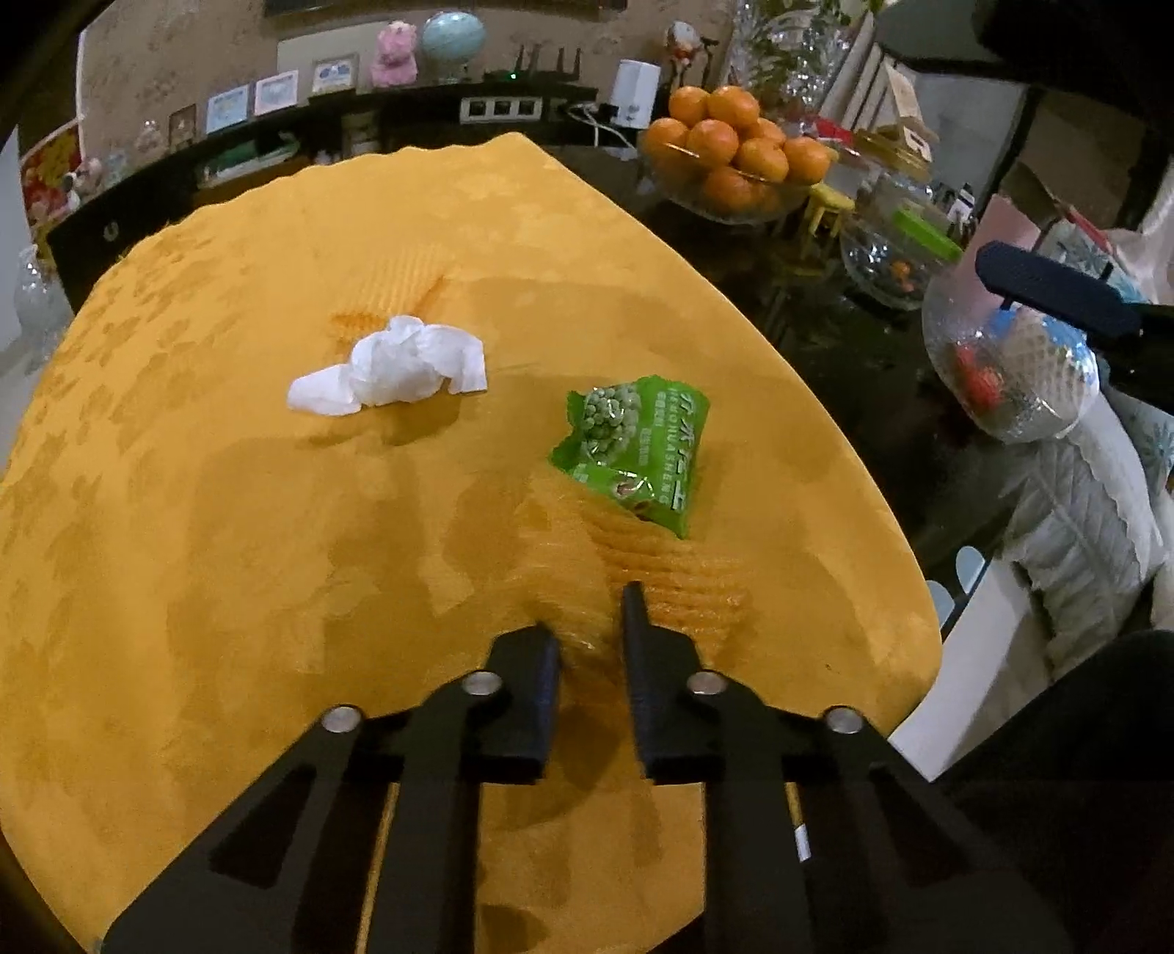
If this photo were printed and then turned round through a full circle, which side would the crumpled white tissue be on, left or right?
Answer: left
If this photo were turned upside down, would the green snack wrapper show up to the left or right of the crumpled white tissue?
Answer: left
